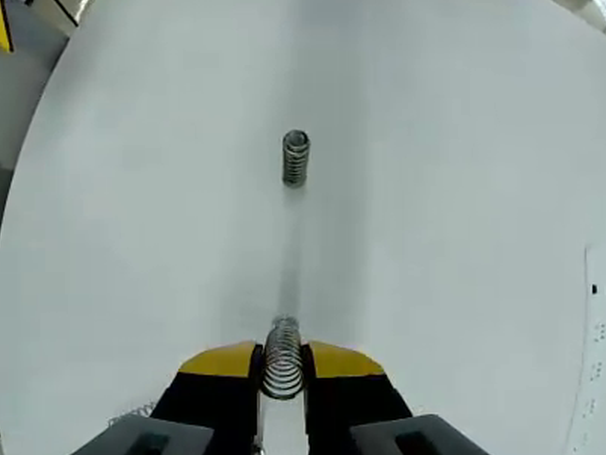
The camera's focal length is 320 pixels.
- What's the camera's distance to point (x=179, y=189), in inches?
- It's about 8.6in away.
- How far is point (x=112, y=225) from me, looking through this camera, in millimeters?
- Maybe 210mm.
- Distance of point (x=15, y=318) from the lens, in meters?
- I'd say 0.184m.
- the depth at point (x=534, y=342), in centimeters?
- Roughly 21.1cm.
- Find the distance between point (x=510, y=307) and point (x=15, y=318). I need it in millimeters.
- It's about 414mm.
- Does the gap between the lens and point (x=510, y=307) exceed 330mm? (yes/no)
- No
